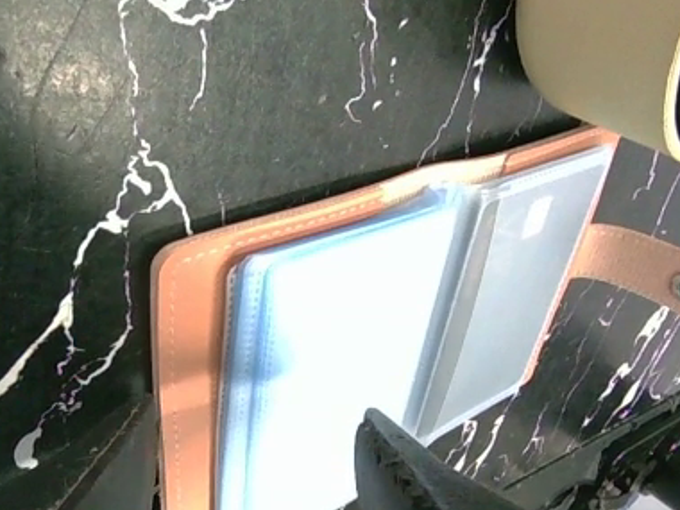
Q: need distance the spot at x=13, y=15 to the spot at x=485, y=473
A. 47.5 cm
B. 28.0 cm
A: B
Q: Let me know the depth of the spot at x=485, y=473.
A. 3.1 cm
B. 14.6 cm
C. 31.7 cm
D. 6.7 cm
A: C
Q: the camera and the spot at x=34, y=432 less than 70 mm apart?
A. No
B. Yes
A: A
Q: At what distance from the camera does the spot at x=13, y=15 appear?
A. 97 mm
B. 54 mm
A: A
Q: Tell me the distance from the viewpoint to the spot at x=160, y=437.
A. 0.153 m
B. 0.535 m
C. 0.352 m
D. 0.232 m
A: A
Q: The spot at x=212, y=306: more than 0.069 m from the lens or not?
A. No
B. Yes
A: B
